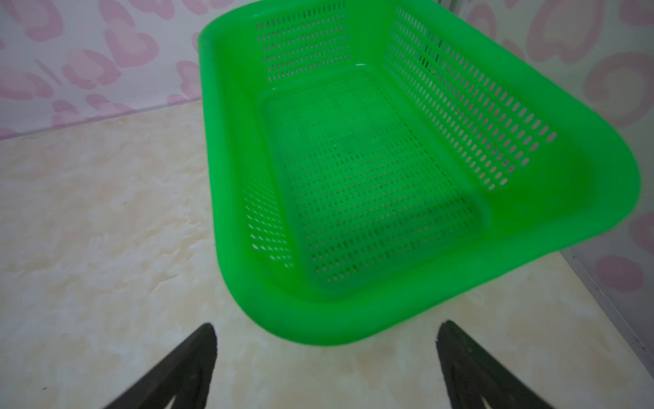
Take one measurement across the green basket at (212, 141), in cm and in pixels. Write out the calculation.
Physical size ~ 26.6 cm
Edges: (213, 212), (534, 69)
Apparent size = sqrt((534 - 213)**2 + (212 - 69)**2) = 351 px
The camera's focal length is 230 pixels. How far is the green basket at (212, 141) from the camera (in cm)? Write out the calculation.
Distance = focal length * physical size / apparent size = 230 * 26.6 / 351 = 17.4 cm
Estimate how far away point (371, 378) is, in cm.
17.5
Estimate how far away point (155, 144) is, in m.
0.33
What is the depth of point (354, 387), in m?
0.17
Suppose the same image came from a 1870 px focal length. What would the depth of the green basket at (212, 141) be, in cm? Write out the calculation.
Distance = focal length * physical size / apparent size = 1870 * 26.6 / 351 = 141.7 cm
